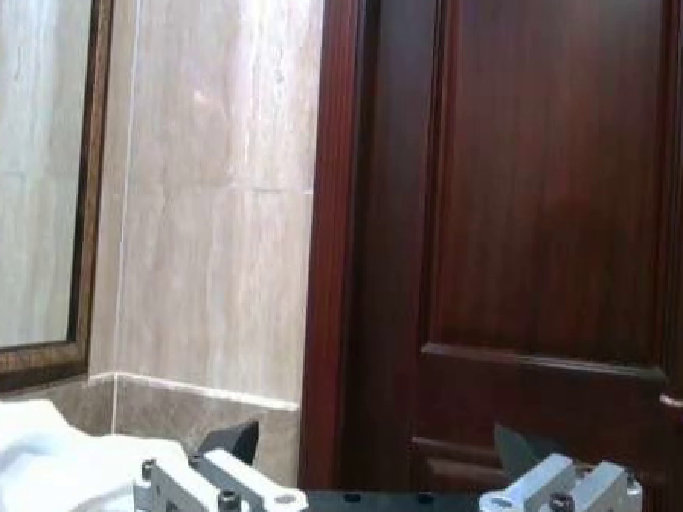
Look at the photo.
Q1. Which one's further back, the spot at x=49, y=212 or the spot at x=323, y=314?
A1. spot at x=49, y=212

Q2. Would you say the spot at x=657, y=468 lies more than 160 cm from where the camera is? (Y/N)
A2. N

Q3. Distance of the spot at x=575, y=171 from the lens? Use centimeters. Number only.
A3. 90.0

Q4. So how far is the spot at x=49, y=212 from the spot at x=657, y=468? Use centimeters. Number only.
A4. 123.4

